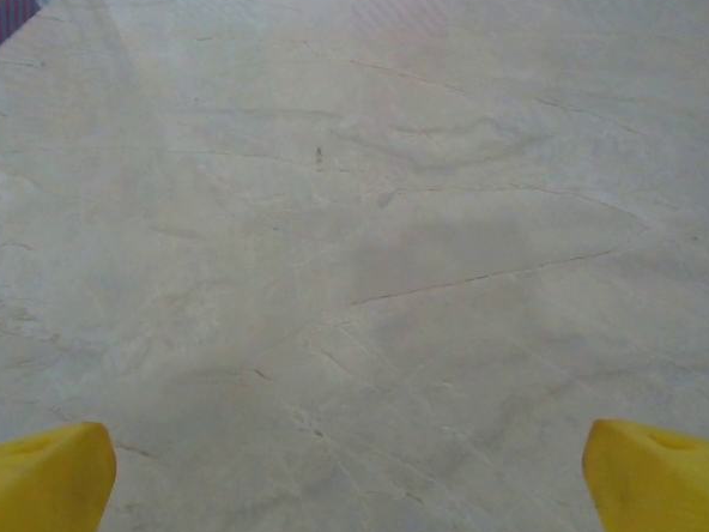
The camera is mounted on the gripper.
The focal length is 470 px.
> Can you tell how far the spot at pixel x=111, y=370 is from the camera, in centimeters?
16 cm
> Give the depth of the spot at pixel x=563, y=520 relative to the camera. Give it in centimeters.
13 cm
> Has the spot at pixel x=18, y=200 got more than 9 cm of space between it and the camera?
yes
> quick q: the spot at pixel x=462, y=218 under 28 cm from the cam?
yes
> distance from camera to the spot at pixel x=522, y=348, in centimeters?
16 cm
